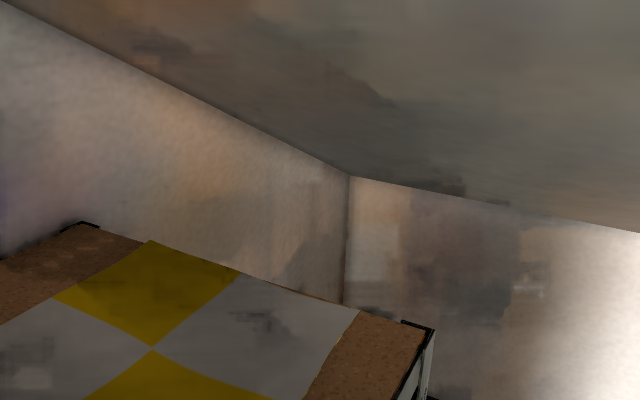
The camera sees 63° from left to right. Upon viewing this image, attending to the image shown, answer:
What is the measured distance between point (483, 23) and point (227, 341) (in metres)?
0.307

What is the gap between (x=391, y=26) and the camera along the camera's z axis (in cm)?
33.7

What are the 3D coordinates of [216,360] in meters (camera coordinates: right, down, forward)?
(-0.082, 0.126, 0.410)

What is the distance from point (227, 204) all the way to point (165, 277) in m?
0.408

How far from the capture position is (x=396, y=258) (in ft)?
4.743

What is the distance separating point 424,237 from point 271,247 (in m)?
0.475

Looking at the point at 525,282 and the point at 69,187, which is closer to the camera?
the point at 69,187

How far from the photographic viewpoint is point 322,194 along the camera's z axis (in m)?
1.283

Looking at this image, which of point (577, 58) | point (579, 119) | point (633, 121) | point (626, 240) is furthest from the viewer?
point (626, 240)

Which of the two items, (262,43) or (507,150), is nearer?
(262,43)

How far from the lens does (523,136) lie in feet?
1.769

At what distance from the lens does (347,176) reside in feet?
4.618

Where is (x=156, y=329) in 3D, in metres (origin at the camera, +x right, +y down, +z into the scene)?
(-0.139, 0.110, 0.443)

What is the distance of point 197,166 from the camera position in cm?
82.3

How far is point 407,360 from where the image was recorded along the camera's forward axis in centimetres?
41.8

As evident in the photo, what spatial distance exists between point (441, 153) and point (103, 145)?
0.458m

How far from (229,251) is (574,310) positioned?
2.830 ft

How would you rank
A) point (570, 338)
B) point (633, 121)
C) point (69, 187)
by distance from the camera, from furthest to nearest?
1. point (570, 338)
2. point (69, 187)
3. point (633, 121)

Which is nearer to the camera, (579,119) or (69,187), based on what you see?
(579,119)

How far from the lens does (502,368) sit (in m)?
1.412

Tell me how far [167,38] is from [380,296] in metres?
1.154

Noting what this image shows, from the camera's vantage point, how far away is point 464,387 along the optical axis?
1.489 meters

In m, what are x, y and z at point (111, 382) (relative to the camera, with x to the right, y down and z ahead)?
(-0.154, 0.135, 0.384)
